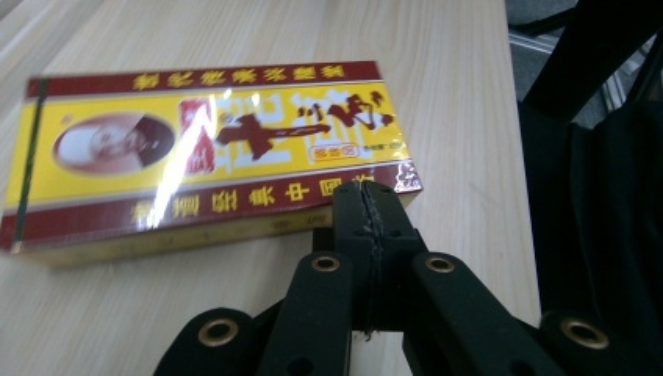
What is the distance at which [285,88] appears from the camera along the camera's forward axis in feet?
0.391

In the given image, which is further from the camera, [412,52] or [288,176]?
[412,52]

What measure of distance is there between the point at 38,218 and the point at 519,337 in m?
0.114

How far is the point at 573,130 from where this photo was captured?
25.9 centimetres

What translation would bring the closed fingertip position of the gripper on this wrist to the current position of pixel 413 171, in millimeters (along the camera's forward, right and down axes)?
(1, 18, -13)

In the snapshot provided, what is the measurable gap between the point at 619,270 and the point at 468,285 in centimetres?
18.8

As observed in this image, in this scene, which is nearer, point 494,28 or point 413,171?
point 413,171

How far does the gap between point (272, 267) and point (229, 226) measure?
2.4cm

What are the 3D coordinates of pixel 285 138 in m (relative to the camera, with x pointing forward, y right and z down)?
(0.111, -0.015, -0.016)

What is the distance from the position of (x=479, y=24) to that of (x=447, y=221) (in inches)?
5.07

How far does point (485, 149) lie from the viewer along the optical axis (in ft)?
0.506

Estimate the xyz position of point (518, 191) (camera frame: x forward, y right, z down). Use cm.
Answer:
(14.7, 8.1, 0.2)

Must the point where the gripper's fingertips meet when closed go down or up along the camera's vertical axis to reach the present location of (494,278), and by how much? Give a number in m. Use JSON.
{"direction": "down", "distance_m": 0.026}

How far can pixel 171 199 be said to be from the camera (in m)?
0.097

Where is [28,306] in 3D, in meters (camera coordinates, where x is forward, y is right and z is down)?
(0.101, -0.091, 0.035)

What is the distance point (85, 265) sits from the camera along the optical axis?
10.8 cm

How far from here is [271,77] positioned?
120mm

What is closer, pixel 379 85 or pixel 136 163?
pixel 136 163

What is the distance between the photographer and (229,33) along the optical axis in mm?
162

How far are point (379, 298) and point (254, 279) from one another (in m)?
0.052

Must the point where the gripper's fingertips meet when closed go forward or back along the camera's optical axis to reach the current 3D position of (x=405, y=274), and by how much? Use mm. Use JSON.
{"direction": "back", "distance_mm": 38}

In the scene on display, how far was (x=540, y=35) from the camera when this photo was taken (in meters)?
1.146

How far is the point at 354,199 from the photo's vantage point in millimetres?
87

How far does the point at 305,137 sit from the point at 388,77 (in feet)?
0.242

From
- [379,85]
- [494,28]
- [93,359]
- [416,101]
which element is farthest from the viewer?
[494,28]

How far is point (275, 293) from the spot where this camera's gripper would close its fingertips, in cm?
4.0

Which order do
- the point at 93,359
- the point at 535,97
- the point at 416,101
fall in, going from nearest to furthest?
the point at 93,359 → the point at 416,101 → the point at 535,97
